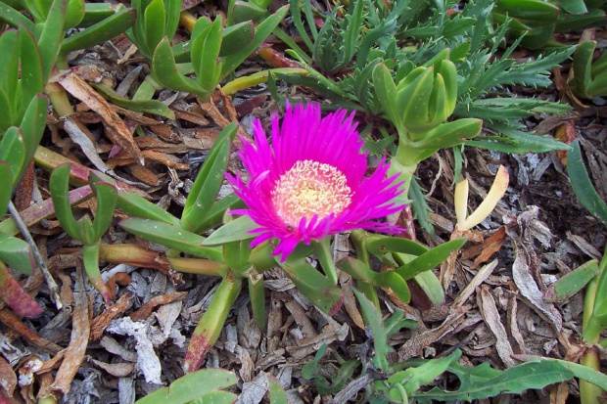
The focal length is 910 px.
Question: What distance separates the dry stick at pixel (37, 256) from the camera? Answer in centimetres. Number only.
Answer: 42.1

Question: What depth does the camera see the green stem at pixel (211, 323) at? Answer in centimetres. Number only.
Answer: 42.2

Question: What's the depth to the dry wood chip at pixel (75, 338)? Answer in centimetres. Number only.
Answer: 42.4

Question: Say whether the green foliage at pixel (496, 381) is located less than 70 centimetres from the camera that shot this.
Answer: Yep

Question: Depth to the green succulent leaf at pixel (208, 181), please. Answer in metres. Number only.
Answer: 0.405

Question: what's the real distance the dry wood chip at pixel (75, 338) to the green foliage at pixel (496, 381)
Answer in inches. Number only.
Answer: 7.9

